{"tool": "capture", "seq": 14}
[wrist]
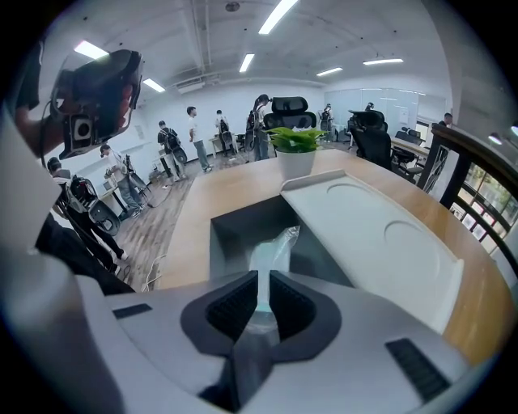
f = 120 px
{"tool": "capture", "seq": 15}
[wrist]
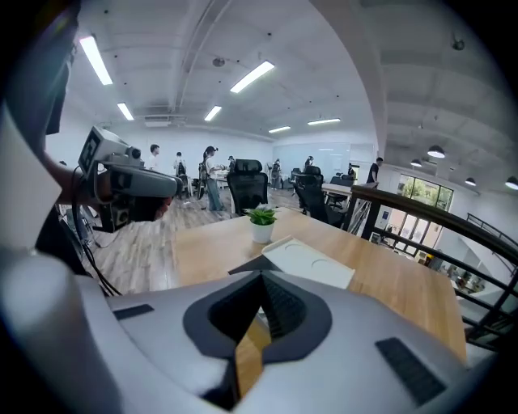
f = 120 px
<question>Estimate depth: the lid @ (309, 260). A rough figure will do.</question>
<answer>about 337 mm</answer>
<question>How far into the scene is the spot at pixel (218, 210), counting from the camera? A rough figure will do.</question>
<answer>about 3123 mm</answer>
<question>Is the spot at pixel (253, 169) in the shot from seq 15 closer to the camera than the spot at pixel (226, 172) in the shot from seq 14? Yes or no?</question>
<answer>no</answer>
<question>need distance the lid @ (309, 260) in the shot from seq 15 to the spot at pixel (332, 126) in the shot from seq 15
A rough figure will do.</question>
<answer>about 5891 mm</answer>
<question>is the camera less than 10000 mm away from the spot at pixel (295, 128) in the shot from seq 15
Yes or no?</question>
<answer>yes</answer>
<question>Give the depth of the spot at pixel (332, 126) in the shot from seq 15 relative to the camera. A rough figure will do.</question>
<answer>about 4038 mm</answer>
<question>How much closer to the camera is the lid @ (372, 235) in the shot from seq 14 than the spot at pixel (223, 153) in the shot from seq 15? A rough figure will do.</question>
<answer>4643 mm</answer>
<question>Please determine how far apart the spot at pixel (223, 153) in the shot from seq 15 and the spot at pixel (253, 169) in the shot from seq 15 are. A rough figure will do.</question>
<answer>about 4072 mm</answer>
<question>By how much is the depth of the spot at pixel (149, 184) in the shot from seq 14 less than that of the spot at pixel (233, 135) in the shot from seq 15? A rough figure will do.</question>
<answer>1437 mm</answer>
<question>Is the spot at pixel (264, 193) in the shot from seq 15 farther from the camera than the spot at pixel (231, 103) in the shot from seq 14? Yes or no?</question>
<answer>no</answer>
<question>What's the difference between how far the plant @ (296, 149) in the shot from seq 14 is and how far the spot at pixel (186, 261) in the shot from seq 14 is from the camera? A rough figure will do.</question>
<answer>about 66 mm</answer>
